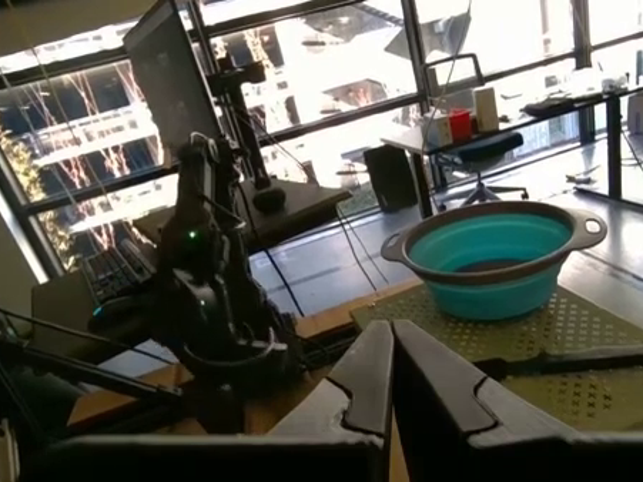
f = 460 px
the blue bowl at (488, 250) how wide
I need it in mm. No need to be exact. Just the number. 175
